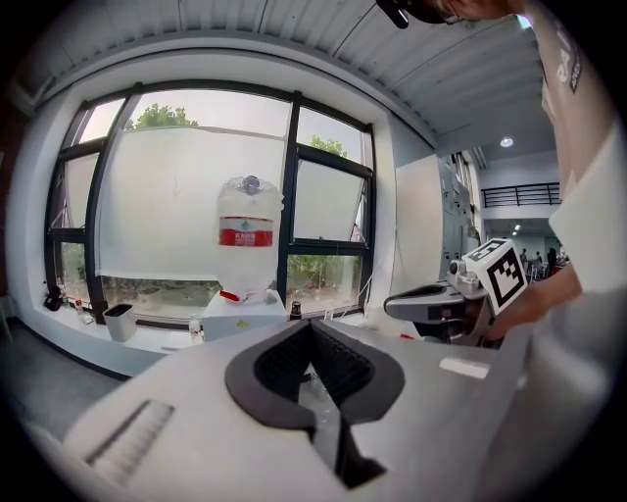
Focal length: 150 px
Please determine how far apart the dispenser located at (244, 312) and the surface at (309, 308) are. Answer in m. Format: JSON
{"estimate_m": 0.983}

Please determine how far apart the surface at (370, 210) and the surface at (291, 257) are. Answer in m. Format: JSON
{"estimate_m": 0.961}

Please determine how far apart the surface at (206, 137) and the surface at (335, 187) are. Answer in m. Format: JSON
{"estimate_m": 1.249}

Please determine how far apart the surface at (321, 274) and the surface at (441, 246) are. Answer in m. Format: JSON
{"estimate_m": 1.030}

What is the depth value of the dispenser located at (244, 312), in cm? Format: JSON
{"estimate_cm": 47.6}

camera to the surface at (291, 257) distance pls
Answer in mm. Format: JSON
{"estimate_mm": 1245}

